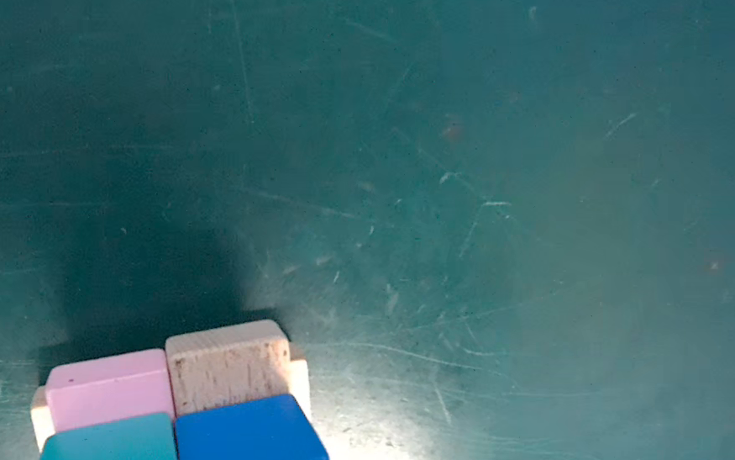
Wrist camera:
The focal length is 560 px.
Q1. In this image, which is closer: the point at column 641, row 311 or the point at column 419, row 187?
A: the point at column 641, row 311 B: the point at column 419, row 187
A1. B: the point at column 419, row 187

Q2. How far is the point at column 564, row 316 from where the picture was taken?
A: 7.2 centimetres B: 12.0 centimetres C: 19.9 centimetres
A2. C: 19.9 centimetres

Q3. Estimate the distance between the camera and the point at column 630, row 317.
A: 9.8 centimetres B: 4.6 centimetres C: 20.8 centimetres
A3. C: 20.8 centimetres

Q4. What's the straight distance from the point at column 712, row 42 over to the point at column 564, row 316?
A: 3.6 centimetres B: 7.8 centimetres C: 1.7 centimetres D: 16.9 centimetres
A4. B: 7.8 centimetres

Q5. Estimate the distance between the camera and the point at column 531, row 233.
A: 19.0 centimetres B: 27.2 centimetres
A5. A: 19.0 centimetres

Q6. What distance separates the point at column 712, row 42 from the camera?
A: 20.0 centimetres B: 12.0 centimetres
A6. A: 20.0 centimetres

Q7. For this image, determine the depth of the point at column 535, row 49.
A: 8.8 centimetres B: 12.6 centimetres C: 18.0 centimetres
A7. C: 18.0 centimetres

